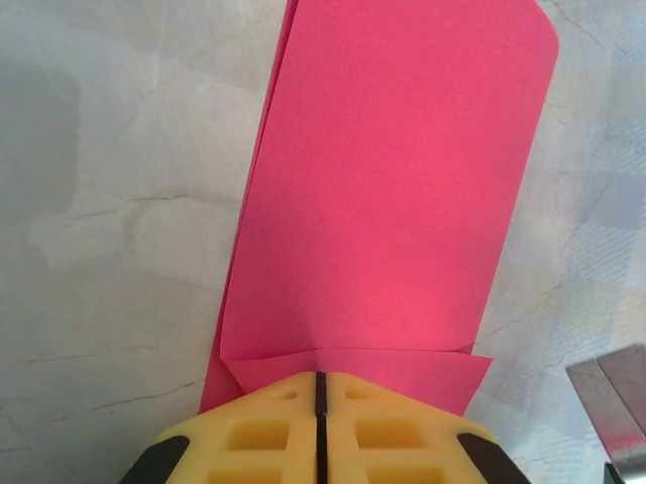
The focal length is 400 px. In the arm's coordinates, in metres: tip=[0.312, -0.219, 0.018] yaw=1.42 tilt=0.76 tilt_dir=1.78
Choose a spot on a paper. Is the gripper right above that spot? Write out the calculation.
Paper: pixel (402, 105)
Where the gripper would land: (313, 388)
Gap right in the picture: about 0.026 m
Gap up in the picture: about 0.067 m
Picture right, in the arm's axes = (cos(yaw), sin(yaw)) = (cos(1.42), sin(1.42)) = (0.150, 0.989)
Picture up, in the arm's axes = (-sin(yaw), cos(yaw)) = (-0.989, 0.150)
Move = gap right * picture right + gap up * picture up = 0.026 * (0.150, 0.989) + 0.067 * (-0.989, 0.150) = (-0.062, 0.036) m
Target = tip + move = (0.312, -0.219) + (-0.062, 0.036) = (0.250, -0.183) m
Length of the move = sqrt((-0.062)^2 + 0.036^2) = 0.072 m
Lined up (within 0.02 m)? 0.072 >= 0.02, so no
